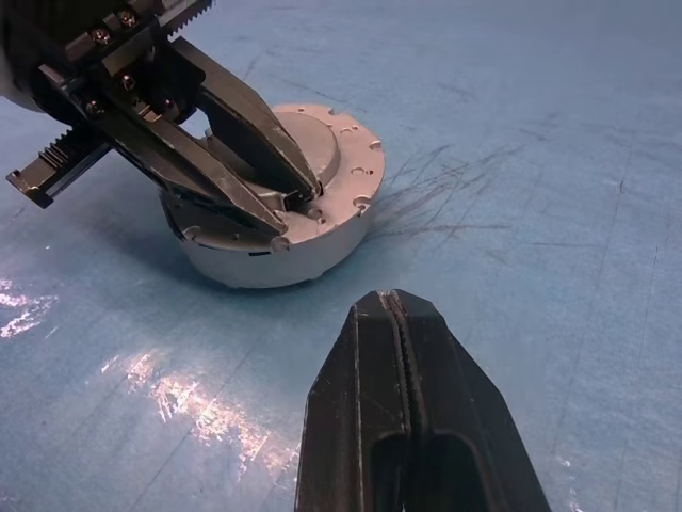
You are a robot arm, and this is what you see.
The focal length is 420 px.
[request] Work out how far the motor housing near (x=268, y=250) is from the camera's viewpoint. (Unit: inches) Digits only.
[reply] 6.0
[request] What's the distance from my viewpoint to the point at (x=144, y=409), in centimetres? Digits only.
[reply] 15.3
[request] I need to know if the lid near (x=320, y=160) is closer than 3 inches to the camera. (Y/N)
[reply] N
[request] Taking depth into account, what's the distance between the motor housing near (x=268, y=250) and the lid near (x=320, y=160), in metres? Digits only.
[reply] 0.045
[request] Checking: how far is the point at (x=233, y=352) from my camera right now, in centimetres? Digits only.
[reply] 16.4
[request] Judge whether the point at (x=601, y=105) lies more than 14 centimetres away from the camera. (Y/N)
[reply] Y
